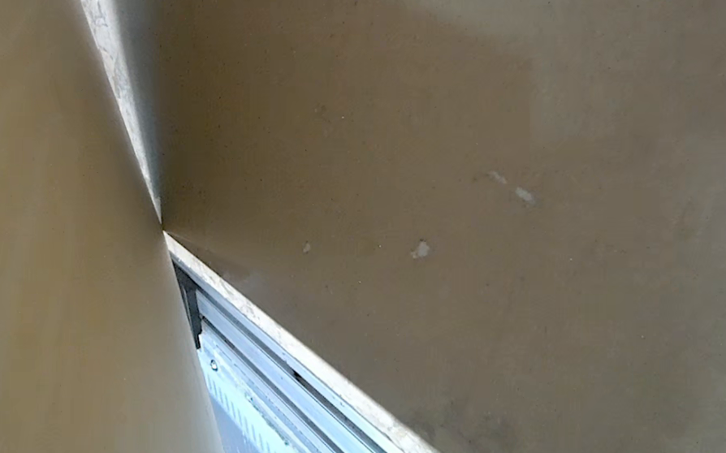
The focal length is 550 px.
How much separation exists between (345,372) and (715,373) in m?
0.170

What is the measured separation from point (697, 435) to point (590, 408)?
0.027 meters

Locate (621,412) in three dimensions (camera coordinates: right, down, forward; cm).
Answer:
(7.1, 5.1, 18.6)

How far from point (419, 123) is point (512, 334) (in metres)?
0.074

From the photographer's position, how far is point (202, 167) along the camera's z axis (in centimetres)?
35.5

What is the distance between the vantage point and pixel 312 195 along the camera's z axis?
268 mm

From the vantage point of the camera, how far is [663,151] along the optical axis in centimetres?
15.2

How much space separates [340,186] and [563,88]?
0.106 m

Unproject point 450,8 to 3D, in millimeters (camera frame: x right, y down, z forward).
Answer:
(23, -60, 176)

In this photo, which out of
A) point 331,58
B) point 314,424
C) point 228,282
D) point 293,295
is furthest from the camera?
point 228,282

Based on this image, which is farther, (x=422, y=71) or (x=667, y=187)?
(x=422, y=71)

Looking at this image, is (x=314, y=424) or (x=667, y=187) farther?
(x=314, y=424)

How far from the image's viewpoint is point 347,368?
0.972ft

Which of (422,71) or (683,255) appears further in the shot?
(422,71)

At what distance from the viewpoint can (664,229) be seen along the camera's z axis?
159 mm

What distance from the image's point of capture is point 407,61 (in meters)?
0.195

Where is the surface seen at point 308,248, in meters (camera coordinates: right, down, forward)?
(-0.030, 0.010, 0.287)

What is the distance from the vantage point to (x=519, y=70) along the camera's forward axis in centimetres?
16.8

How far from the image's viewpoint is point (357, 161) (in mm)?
234

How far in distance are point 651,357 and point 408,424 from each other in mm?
124

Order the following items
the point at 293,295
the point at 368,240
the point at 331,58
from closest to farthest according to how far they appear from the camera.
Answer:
the point at 331,58, the point at 368,240, the point at 293,295

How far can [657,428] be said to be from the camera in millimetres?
180

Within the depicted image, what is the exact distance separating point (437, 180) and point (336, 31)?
6.7 cm
